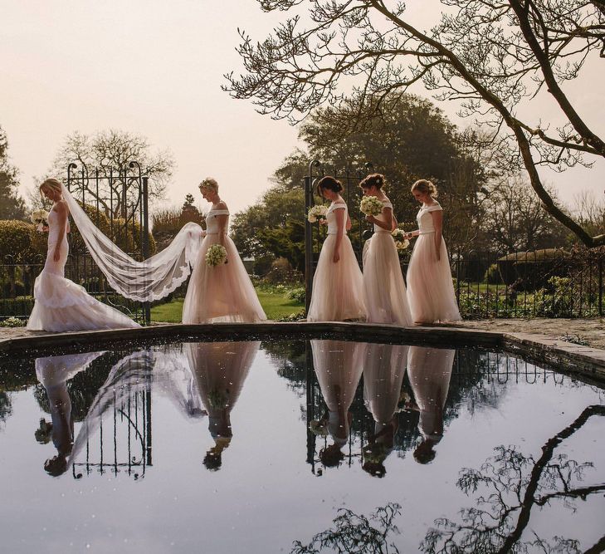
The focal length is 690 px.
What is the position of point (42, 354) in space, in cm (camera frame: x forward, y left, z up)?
(847, 321, -95)

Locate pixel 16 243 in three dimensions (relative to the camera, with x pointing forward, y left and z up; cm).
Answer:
(2020, 844, 98)

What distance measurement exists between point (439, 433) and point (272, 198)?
36749mm

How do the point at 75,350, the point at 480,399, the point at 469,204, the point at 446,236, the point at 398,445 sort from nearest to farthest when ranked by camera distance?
the point at 398,445 → the point at 480,399 → the point at 75,350 → the point at 446,236 → the point at 469,204

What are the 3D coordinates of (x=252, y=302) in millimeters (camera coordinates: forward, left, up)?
(10539, 766, -396)

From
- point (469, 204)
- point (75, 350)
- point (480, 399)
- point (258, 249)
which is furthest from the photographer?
point (258, 249)

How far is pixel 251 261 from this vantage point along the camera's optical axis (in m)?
39.7

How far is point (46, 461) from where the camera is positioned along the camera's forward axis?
13.4 ft

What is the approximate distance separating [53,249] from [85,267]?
1.72 metres

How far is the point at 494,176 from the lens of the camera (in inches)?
1387

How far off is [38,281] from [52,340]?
108 cm

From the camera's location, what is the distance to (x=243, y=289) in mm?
10508

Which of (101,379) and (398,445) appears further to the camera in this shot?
(101,379)

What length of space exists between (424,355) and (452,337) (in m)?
1.40

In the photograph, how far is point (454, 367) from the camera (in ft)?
23.5

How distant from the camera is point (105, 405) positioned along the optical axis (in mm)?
5484

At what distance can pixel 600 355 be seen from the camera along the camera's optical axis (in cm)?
681

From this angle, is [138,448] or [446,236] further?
[446,236]

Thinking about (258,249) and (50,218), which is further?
(258,249)

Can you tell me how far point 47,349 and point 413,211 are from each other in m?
16.2

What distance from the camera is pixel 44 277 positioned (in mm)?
9398

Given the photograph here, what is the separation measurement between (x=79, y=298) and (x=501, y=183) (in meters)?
29.3

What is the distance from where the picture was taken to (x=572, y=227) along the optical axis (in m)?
7.90
